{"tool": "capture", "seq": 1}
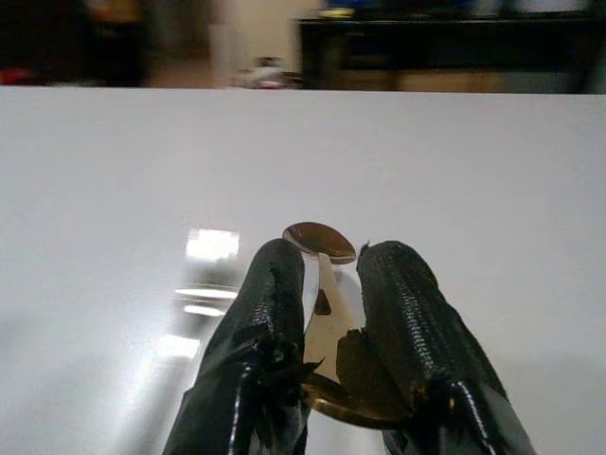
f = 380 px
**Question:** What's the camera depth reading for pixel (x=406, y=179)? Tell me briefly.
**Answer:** Roughly 33.9 centimeters from the viewpoint.

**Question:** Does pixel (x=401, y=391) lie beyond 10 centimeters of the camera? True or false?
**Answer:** false

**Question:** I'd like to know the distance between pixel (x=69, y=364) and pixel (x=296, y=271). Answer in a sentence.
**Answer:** My estimate is 15.5 centimeters.

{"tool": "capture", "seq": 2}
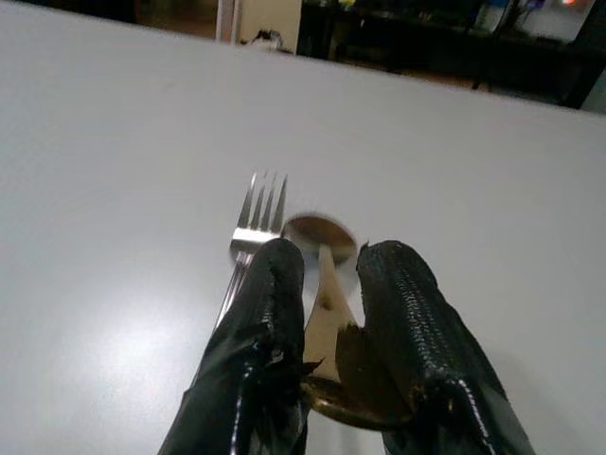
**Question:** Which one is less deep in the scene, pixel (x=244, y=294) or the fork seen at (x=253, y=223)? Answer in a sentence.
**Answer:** Pixel (x=244, y=294) is nearer the lens.

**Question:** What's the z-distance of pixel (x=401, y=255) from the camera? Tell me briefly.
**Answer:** Looks like 8.5 centimeters.

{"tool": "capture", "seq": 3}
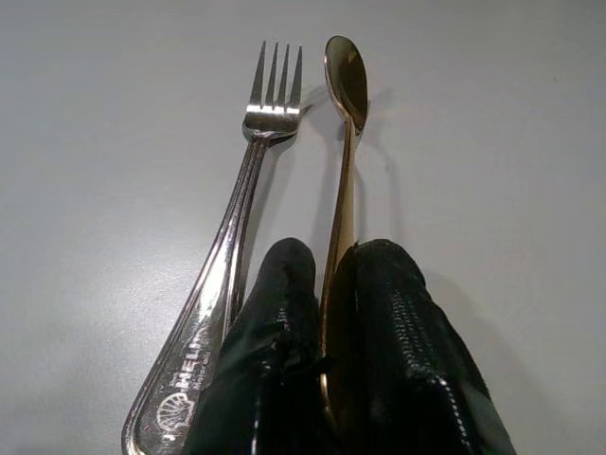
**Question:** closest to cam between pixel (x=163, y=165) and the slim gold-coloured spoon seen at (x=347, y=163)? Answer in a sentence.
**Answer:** The nearer one is the slim gold-coloured spoon seen at (x=347, y=163).

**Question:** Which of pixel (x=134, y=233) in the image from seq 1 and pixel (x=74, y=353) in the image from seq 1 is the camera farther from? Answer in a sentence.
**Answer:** Pixel (x=134, y=233) in the image from seq 1 is more distant.

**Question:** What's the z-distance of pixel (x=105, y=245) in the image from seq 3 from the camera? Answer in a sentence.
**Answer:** Pixel (x=105, y=245) in the image from seq 3 sits about 12.2 centimeters away.

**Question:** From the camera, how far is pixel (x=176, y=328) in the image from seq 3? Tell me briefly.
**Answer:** Somewhere near 9.6 centimeters.

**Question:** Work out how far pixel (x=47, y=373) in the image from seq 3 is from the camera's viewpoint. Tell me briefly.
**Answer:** Around 9.8 centimeters.

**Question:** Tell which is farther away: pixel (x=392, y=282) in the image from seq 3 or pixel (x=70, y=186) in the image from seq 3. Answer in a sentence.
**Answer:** Pixel (x=70, y=186) in the image from seq 3 is the more distant one.

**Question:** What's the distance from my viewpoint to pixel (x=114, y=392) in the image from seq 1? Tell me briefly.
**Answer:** 17.0 centimeters.

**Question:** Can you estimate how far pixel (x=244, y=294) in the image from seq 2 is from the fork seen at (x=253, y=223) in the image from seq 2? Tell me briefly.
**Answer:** Estimated: 13.5 centimeters.

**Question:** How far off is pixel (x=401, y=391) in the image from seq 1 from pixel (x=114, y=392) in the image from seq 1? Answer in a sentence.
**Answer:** I get 15.2 centimeters.

